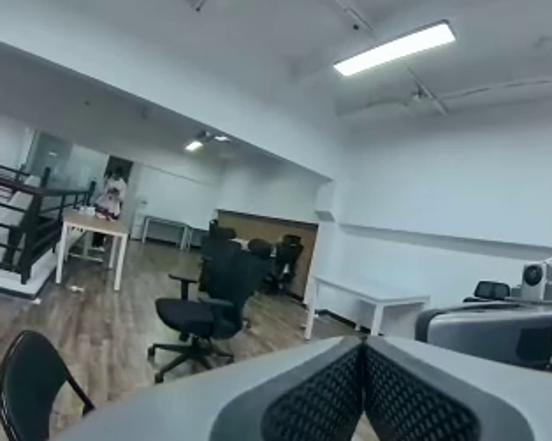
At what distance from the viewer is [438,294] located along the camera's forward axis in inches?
101.24

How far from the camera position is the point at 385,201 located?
3.383 m

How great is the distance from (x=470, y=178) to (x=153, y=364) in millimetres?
3515

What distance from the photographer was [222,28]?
2949 millimetres

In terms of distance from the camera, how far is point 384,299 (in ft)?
7.332

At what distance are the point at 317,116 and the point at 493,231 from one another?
2.921 meters

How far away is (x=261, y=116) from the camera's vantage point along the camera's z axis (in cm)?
337.8

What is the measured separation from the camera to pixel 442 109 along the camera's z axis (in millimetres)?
2617

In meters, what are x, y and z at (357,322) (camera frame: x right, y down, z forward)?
(1.097, 1.470, 3.505)

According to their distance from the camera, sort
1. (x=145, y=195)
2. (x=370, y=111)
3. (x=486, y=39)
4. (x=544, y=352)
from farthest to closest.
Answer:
(x=145, y=195), (x=370, y=111), (x=486, y=39), (x=544, y=352)

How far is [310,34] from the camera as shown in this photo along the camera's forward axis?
2695mm

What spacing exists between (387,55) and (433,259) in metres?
2.286

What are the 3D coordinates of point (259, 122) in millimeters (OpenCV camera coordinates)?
(-250, -1262, 3376)

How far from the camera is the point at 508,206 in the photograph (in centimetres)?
200.1

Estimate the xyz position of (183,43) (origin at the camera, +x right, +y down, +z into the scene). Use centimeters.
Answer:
(-116.2, -198.8, 277.2)

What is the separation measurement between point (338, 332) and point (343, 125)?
3.181m

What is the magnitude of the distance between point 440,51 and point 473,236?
2038 mm

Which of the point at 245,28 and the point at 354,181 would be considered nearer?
the point at 245,28

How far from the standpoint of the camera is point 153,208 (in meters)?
6.318

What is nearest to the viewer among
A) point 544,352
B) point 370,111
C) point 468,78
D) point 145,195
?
point 544,352

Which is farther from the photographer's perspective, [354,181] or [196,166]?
[196,166]

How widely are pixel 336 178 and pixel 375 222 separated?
102.2 cm

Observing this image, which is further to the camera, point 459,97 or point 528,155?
point 459,97
